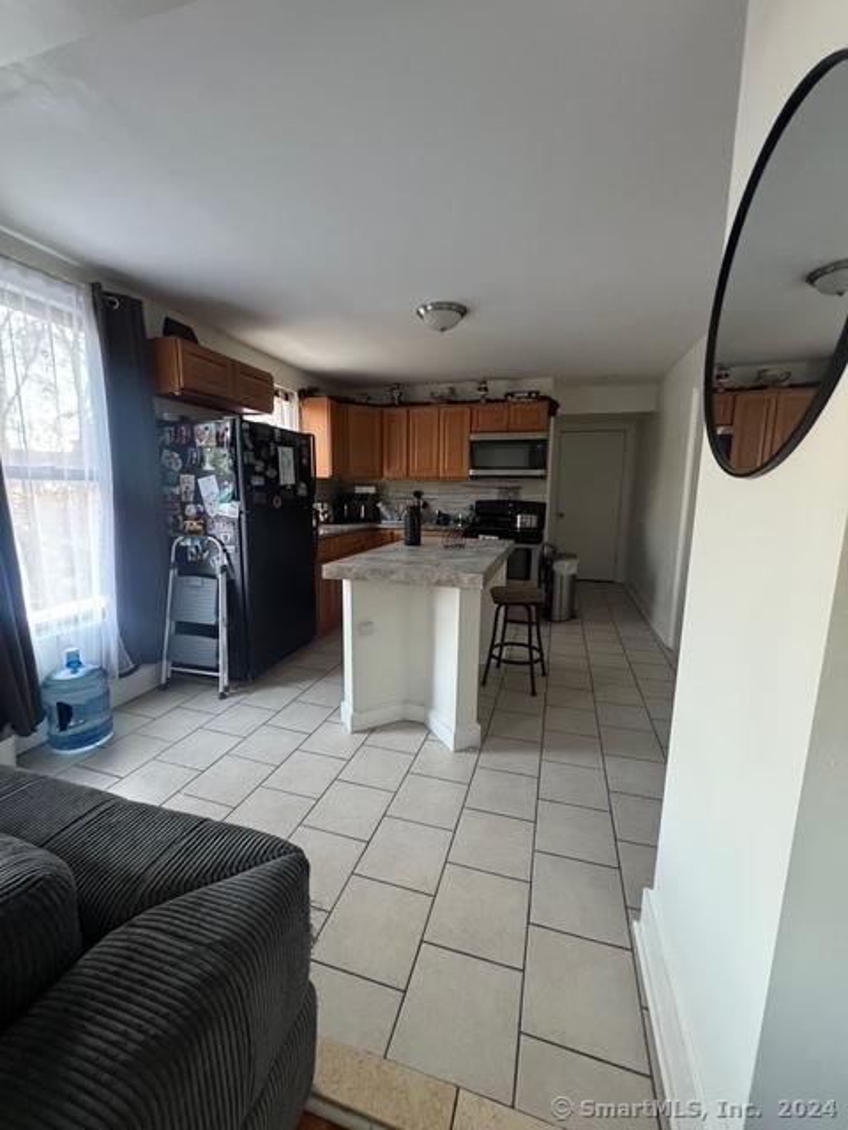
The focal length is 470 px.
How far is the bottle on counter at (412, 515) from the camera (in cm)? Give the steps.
Edge pixels: (413, 491), (412, 546)
True size: about 34.2 cm
Size in pixels = sqrt((413 - 412)^2 + (546 - 491)^2) = 55 px
Distance from the camera = focal length * true size / size in pixels = 470 * 34.2 / 55 = 292.3 cm
